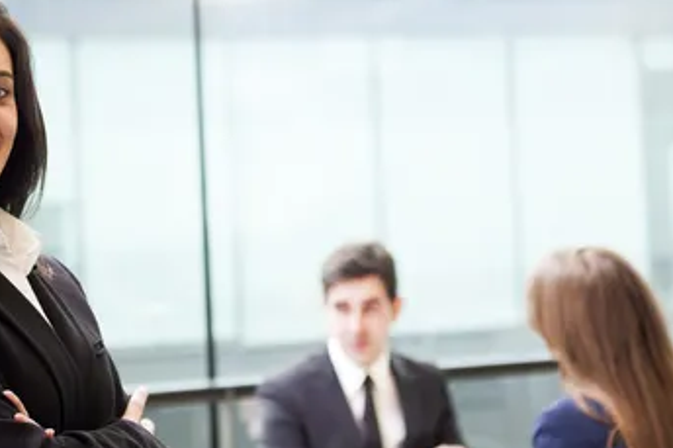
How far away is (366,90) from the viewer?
601 cm

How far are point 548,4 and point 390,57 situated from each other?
0.74 meters

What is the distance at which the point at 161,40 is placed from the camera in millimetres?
5659

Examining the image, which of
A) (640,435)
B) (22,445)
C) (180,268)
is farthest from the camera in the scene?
(180,268)

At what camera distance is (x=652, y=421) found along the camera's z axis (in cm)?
325

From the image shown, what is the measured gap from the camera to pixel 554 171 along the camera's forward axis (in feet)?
20.7

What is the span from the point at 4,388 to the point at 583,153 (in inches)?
178

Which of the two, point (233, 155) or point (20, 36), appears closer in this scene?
point (20, 36)

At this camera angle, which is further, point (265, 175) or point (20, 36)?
point (265, 175)

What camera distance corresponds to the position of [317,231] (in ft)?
19.4

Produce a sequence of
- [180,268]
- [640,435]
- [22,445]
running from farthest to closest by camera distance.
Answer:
[180,268], [640,435], [22,445]

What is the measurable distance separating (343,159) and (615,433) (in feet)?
9.28

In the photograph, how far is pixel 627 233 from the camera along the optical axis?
6.48 m

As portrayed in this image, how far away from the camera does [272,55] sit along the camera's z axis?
19.2 ft

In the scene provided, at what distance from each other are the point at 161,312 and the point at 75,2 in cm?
112

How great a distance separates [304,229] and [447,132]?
692 millimetres

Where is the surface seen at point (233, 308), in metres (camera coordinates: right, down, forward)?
(-0.37, 0.30, 5.77)

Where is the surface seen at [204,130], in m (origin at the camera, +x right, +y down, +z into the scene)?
(-0.47, -0.34, 5.72)

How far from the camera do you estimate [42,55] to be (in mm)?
5510

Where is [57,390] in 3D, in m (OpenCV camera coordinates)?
(-0.38, 0.23, 2.17)

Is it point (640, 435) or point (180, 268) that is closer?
point (640, 435)

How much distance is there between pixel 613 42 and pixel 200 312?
2.07 meters

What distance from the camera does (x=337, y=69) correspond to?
596 centimetres
